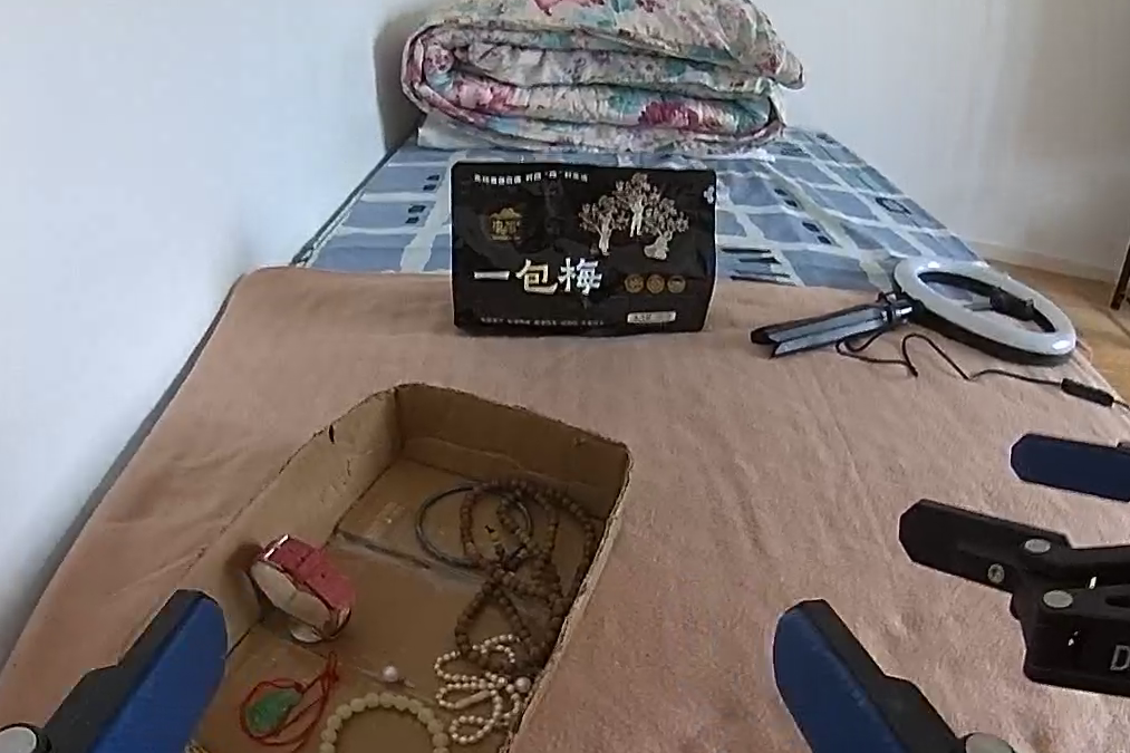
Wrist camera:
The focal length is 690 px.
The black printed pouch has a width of 15.1 cm.
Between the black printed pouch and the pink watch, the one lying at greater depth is the black printed pouch.
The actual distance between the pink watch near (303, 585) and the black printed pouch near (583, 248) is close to 38.3 cm.
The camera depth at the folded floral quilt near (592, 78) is 112.5 cm.
